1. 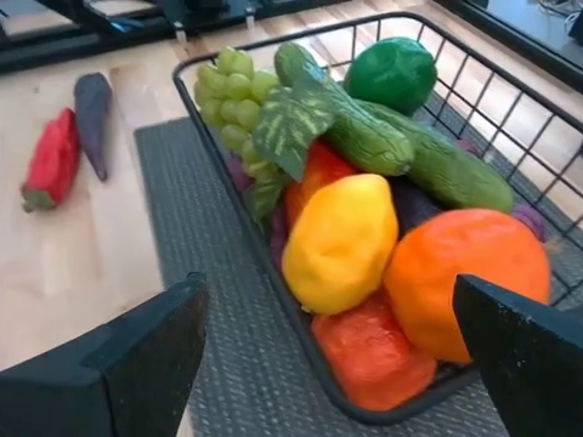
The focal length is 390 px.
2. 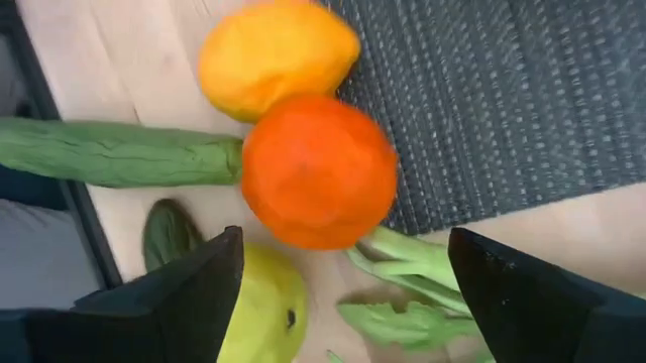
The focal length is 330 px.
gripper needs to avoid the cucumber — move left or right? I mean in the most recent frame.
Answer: Right.
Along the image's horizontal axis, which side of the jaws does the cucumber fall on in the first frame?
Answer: Right.
